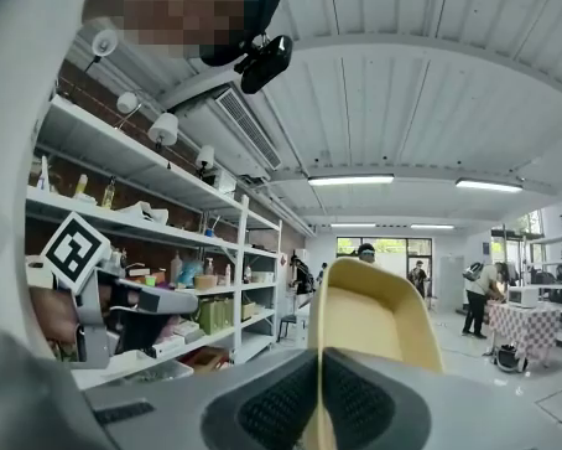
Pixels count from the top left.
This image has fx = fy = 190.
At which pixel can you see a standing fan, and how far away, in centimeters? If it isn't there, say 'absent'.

absent

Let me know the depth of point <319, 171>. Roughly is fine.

305 centimetres

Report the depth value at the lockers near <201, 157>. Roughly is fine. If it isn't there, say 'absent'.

absent

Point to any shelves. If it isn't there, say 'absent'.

<152, 228>

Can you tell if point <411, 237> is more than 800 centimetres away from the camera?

no

